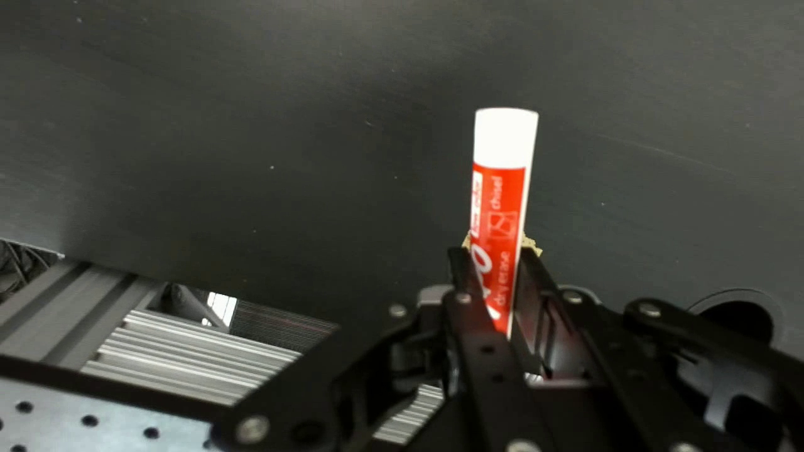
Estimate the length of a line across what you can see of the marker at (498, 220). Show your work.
Actual size ≈ 1.7 cm
Edges: (470, 217), (524, 224)
Apparent size = √((524 − 470)² + (224 − 217)²) = 54 px
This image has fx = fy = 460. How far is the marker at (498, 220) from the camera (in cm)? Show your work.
Depth = focal length × actual size ÷ apparent size = 460 × 1.7 ÷ 54 = 14.5 cm
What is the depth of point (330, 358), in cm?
10.1
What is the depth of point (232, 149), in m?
0.239
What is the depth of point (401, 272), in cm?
28.6
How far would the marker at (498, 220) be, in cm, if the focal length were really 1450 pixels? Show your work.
Depth = focal length × actual size ÷ apparent size = 1450 × 1.7 ÷ 54 = 45.6 cm
